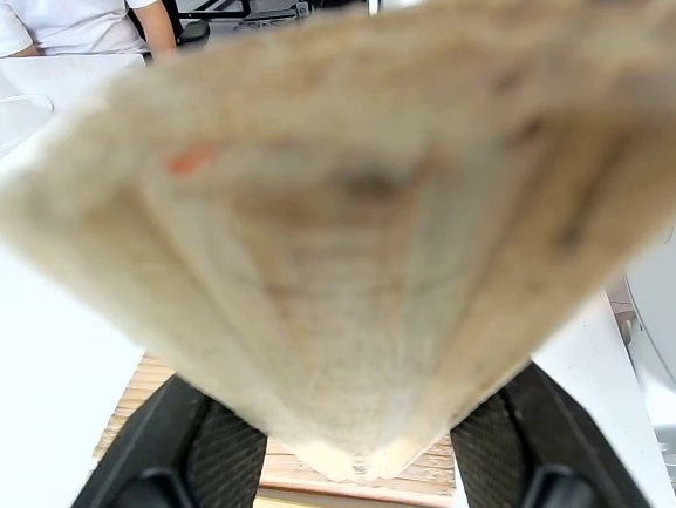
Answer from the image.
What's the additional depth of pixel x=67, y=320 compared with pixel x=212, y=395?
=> 27.3 centimeters
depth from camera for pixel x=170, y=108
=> 6.7 centimeters
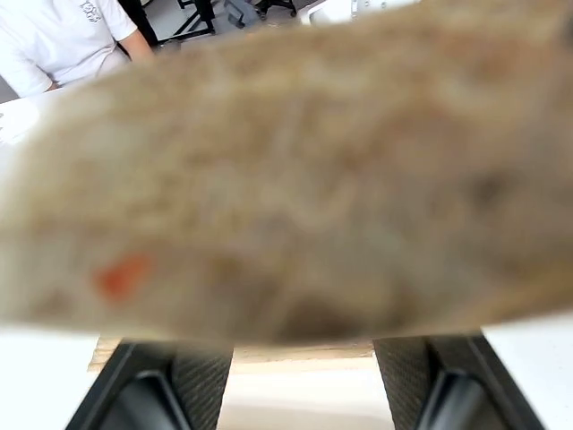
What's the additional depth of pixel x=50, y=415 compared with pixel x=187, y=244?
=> 15.2 centimeters
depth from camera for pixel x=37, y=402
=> 21.6 centimeters
